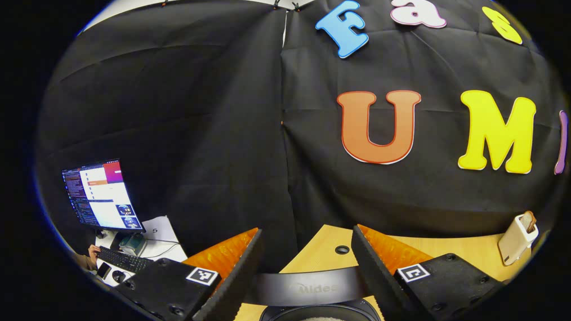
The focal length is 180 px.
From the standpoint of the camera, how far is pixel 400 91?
453 mm

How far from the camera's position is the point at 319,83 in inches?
26.31

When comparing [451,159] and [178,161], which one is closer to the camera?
[451,159]

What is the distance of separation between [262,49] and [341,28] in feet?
1.238

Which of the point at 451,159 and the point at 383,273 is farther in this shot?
the point at 451,159

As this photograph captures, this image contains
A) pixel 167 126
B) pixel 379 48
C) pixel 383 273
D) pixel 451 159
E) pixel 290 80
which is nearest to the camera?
pixel 383 273

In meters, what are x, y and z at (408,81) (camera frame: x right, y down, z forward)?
(0.388, -0.291, 0.421)

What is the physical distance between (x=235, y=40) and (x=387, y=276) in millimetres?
907

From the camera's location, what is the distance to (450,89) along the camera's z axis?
0.315 metres

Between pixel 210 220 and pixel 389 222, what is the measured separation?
0.796 metres

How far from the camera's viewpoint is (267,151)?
0.824 meters

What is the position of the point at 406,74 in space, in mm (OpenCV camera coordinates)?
(384, -321, 416)

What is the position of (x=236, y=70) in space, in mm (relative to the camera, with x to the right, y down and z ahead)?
(-226, -434, 665)

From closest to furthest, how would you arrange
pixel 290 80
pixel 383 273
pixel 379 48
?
pixel 383 273 < pixel 379 48 < pixel 290 80

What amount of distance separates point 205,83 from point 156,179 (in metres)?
0.500

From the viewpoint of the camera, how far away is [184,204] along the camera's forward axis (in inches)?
27.83

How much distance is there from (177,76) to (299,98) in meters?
0.536

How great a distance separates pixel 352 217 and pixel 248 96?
2.415 ft

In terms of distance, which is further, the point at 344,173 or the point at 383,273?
the point at 344,173

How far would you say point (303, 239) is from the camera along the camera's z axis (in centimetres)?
89.4

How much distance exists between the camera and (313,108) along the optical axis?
70.4 cm

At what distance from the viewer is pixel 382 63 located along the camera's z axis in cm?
46.6

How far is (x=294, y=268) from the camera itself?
0.482 meters
